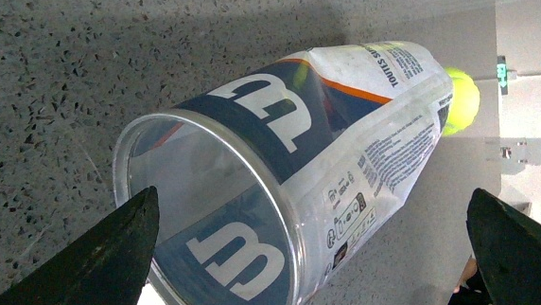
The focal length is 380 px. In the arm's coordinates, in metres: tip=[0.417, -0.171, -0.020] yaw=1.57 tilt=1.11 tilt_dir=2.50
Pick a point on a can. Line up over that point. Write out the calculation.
Can: pixel (278, 169)
Where the gripper would land: (302, 204)
Offset right in the picture ≈ -0.006 m
Offset up in the picture ≈ 0.009 m
Picture right, in the arm's axes = (cos(yaw), sin(yaw)) = (cos(1.57), sin(1.57)) = (0.001, 1.000)
Picture up, in the arm's axes = (-sin(yaw), cos(yaw)) = (-1.000, 0.001)
Move = offset right × picture right + offset up × picture up = -0.006 × (0.001, 1.000) + 0.009 × (-1.000, 0.001) = (-0.009, -0.006) m
Target = tip + move = (0.417, -0.171) + (-0.009, -0.006) = (0.408, -0.177) m
Length of the move = √((-0.009)² + (-0.006)²) = 0.011 m
Lined up already (within 0.02 m)? 0.011 < 0.02, so yes
